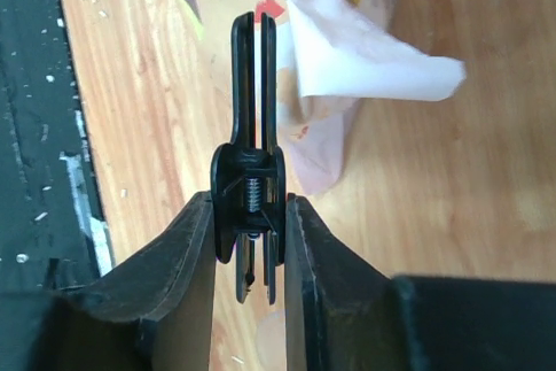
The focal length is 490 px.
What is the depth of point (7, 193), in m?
0.406
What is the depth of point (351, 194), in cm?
32.9
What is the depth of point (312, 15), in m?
0.138
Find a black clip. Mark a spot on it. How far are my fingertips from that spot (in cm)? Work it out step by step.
Where the fingertips would meet: pixel (227, 209), depth ≈ 14.9 cm
Black clip: pixel (247, 164), depth ≈ 14.0 cm
Forward = object depth - fingertip depth = 14.0 - 14.9 = -0.9 cm
Right of the fingertips ≈ 0.6 cm
Down from the fingertips ≈ -1.4 cm
Straight-line distance = sqrt(forward^2 + right^2 + down^2) = sqrt((-0.9)^2 + 0.6^2 + (-1.4)^2) = 1.8 cm
